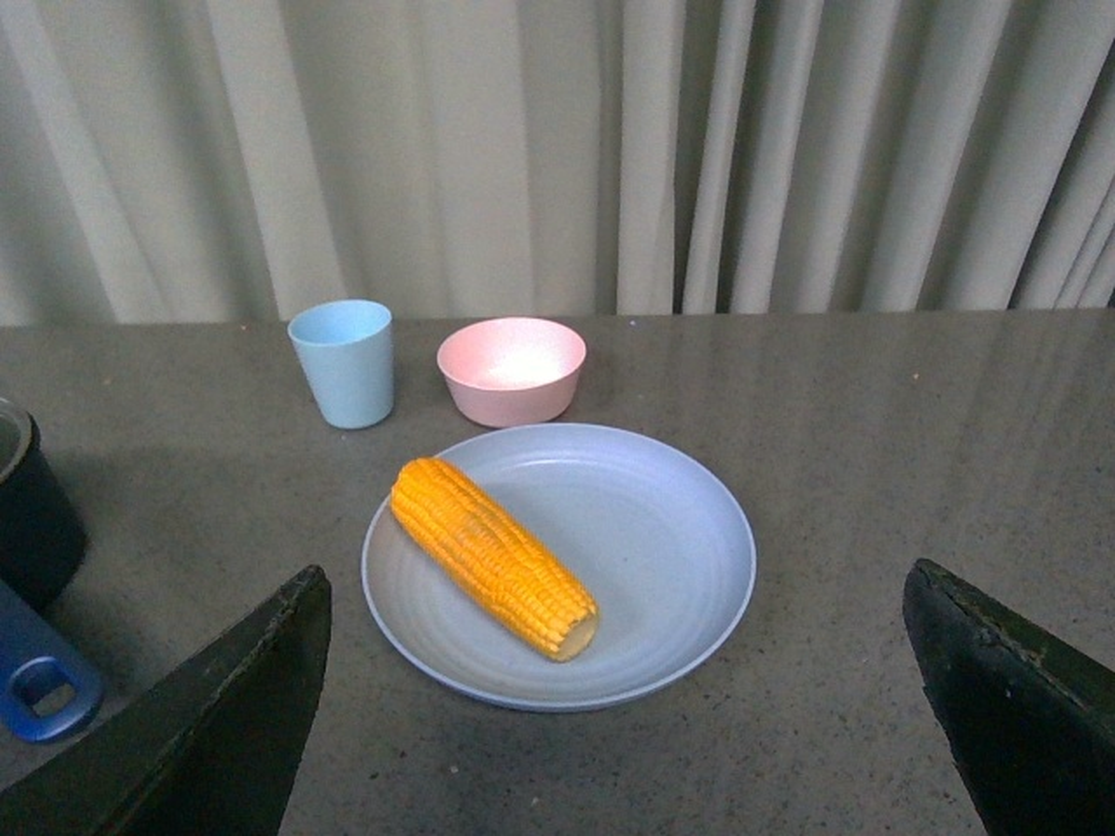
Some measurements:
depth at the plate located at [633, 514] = 45.7 cm
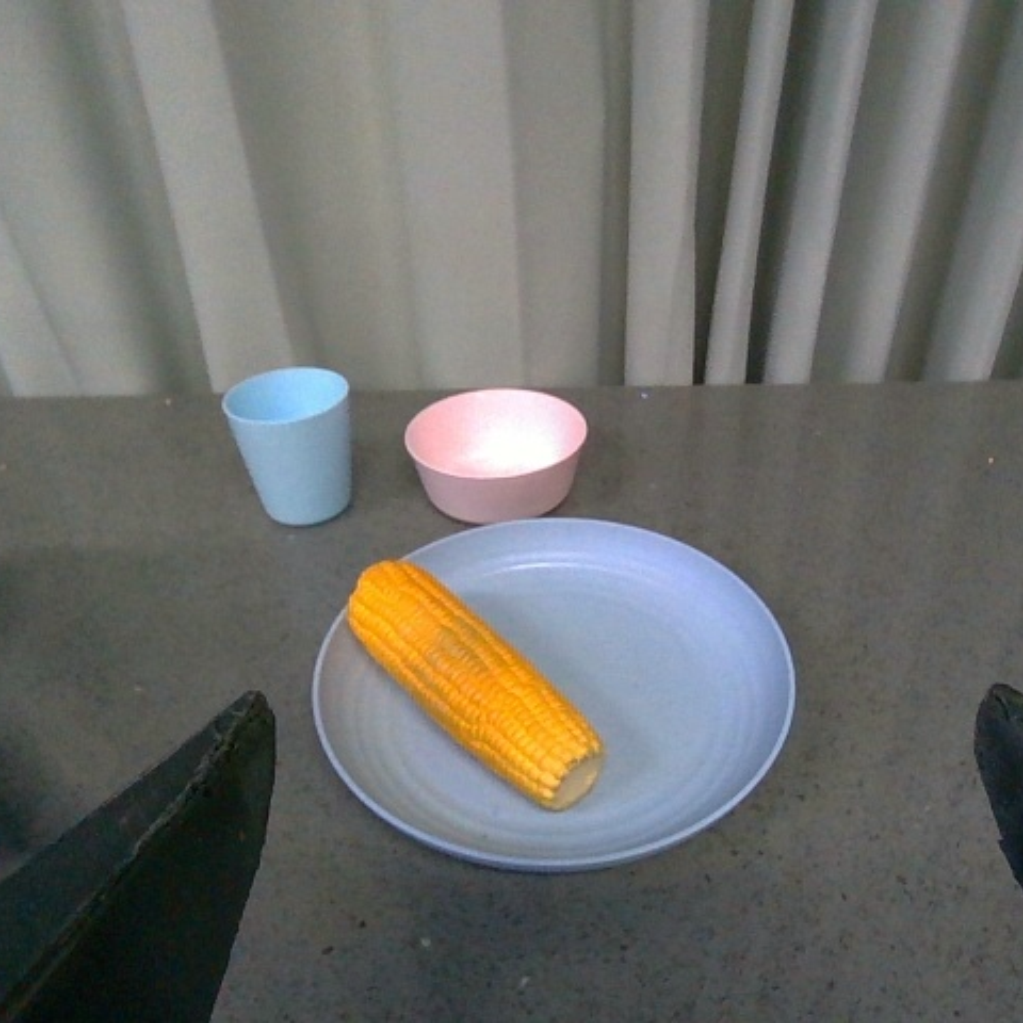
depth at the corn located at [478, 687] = 36.9 cm
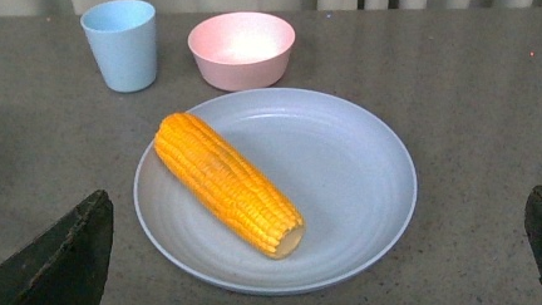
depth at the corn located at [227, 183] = 37.2 cm
